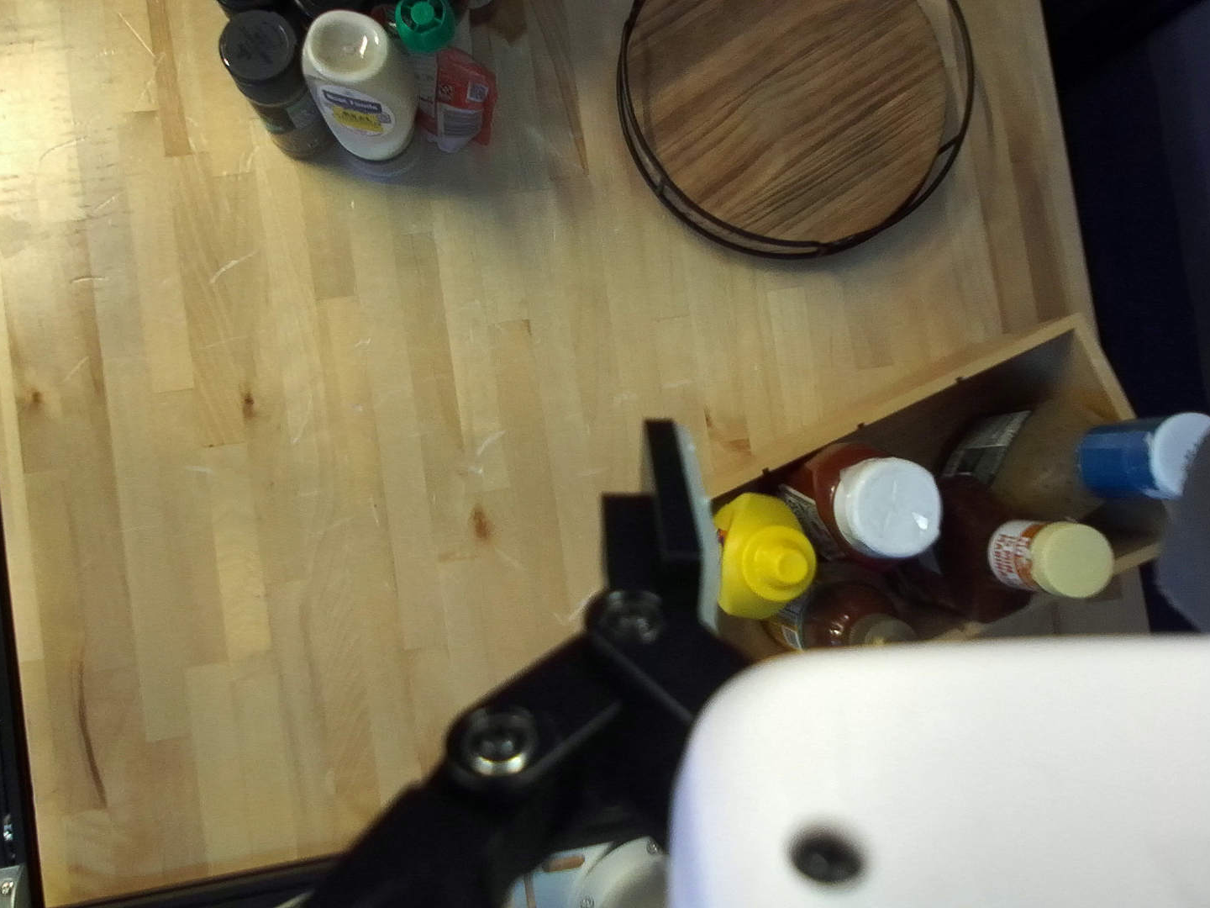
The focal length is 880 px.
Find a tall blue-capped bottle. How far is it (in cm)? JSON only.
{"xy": [1117, 457], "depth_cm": 42.8}
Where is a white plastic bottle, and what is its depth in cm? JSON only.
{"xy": [360, 85], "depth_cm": 47.3}
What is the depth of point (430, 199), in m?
0.605
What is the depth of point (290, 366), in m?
0.590
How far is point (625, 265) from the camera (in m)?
0.614
